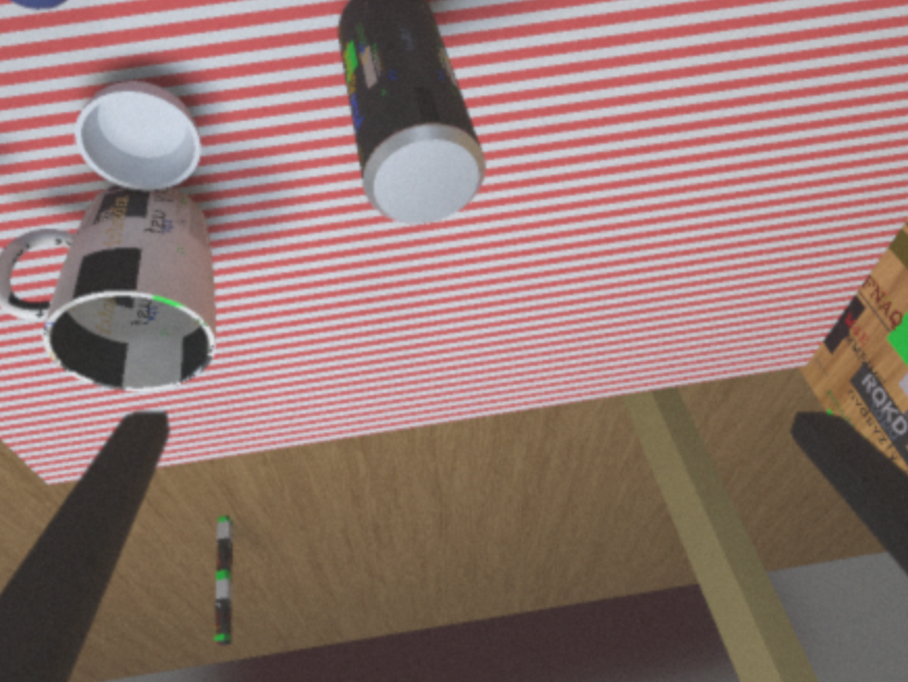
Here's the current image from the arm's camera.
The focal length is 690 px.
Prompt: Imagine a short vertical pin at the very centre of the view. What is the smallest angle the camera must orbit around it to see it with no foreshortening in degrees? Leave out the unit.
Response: 36

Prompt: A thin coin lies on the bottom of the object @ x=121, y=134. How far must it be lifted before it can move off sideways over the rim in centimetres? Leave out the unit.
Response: 2

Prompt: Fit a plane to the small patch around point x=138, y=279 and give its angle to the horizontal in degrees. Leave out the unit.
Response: 89

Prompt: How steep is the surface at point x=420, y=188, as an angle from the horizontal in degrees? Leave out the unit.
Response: 0

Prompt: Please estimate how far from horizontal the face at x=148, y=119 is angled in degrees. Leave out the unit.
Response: 0

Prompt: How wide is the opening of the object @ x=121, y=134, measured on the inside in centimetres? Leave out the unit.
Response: 6

